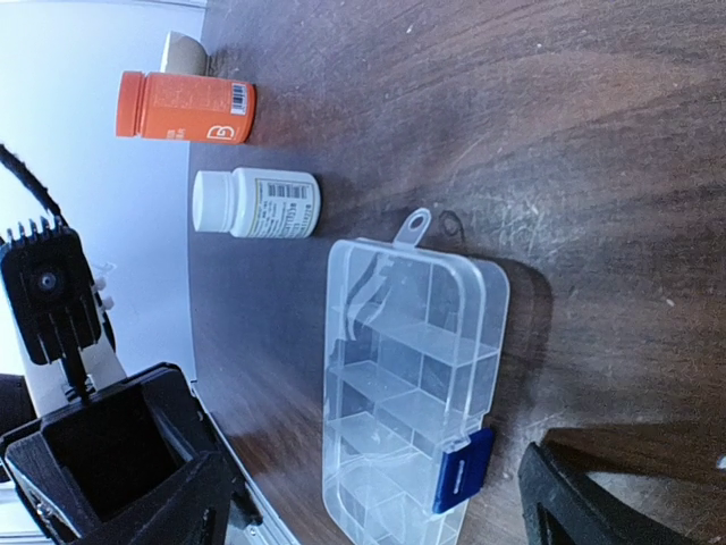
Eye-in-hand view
**Question:** distance camera the spot at pixel (49, 120)
I need it in cm. Format: JSON
**Answer:** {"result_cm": 45.7}

**Question:** How far into the scene is the blue clasp at pixel (459, 477), counting from the camera, in cm? Format: JSON
**Answer:** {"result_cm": 10.0}

**Question:** Tell me the distance between the camera and the box at pixel (408, 375). I need it in cm. Format: JSON
**Answer:** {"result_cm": 13.6}

**Question:** Camera-to-spot at pixel (104, 147) range, in cm? Format: JSON
**Answer:** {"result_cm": 51.7}

**Question:** what depth is the spot at pixel (540, 31) at
I need it in cm. Format: JSON
**Answer:** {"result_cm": 8.5}

**Question:** How far is the spot at pixel (84, 330) from me, looking through this camera, in cm? Format: JSON
**Answer:** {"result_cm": 12.4}

**Question:** Camera-to-spot at pixel (118, 429) range, in cm? Format: JSON
**Answer:** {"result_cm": 12.6}

